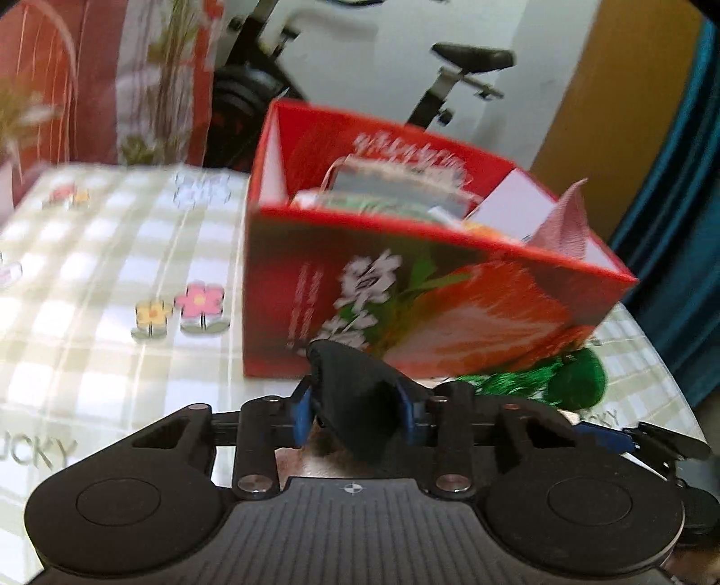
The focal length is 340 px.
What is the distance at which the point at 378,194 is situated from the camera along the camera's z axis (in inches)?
14.18

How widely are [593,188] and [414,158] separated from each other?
60.6 centimetres

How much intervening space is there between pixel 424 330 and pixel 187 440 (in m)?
0.158

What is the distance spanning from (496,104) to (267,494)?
1.314 m

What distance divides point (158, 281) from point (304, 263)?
0.172 meters

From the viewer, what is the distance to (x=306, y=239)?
0.144m

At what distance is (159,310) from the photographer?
22.9cm

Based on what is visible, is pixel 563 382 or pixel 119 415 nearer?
pixel 119 415

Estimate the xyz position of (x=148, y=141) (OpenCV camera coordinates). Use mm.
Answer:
(-456, -364, 575)

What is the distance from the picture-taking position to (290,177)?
34.1cm

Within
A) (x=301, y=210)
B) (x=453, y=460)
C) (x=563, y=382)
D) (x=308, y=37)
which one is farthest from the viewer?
(x=308, y=37)

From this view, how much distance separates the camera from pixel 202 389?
19.7cm

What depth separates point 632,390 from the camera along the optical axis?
1.000ft

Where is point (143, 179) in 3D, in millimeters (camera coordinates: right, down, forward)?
(-280, -167, 358)

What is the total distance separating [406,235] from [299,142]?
0.227m

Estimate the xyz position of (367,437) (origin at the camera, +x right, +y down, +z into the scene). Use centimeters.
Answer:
(0.5, 5.5, 13.5)

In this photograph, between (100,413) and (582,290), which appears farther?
(582,290)

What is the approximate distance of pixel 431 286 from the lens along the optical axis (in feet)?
0.583

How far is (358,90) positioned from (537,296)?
45.89 inches

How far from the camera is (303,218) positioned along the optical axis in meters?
0.136

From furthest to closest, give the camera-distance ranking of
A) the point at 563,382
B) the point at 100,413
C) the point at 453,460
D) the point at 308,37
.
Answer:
1. the point at 308,37
2. the point at 563,382
3. the point at 100,413
4. the point at 453,460

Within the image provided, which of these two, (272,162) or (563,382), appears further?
(563,382)

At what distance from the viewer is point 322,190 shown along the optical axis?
352 millimetres
